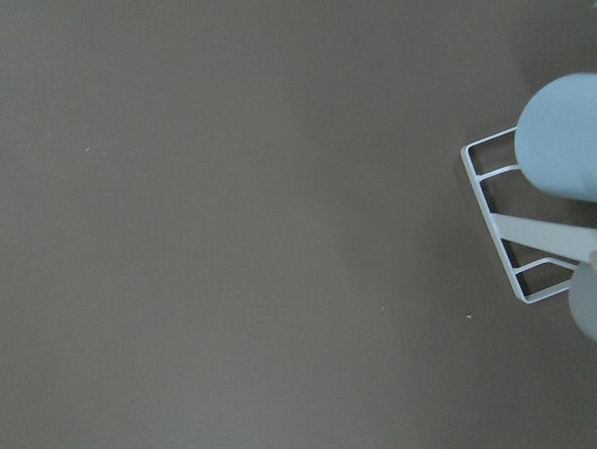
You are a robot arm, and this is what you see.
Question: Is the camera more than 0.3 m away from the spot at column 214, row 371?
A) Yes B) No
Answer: A) Yes

